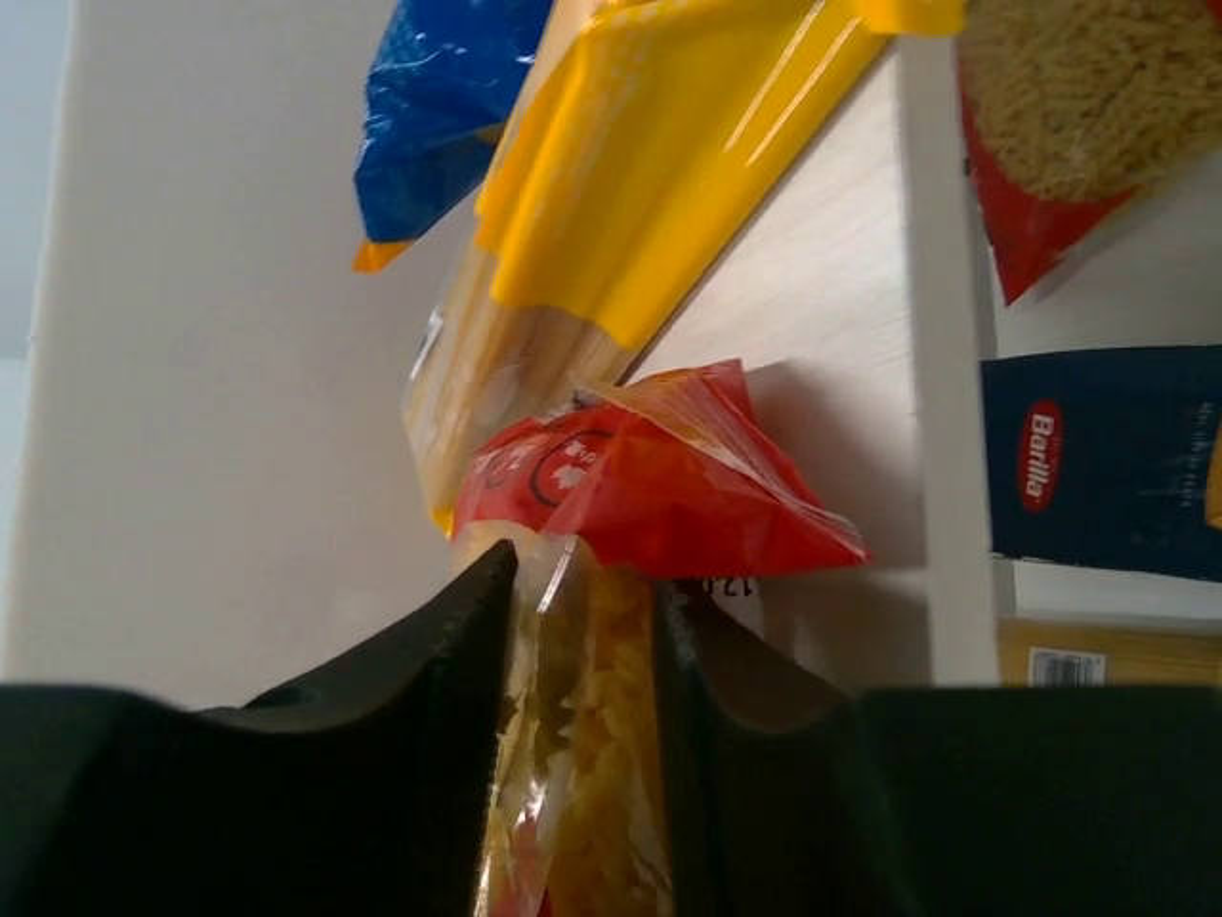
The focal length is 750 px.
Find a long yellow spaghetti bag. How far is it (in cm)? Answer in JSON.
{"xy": [659, 115], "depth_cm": 15.5}
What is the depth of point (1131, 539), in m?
0.228
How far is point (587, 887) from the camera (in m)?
0.119
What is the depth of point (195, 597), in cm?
31.8
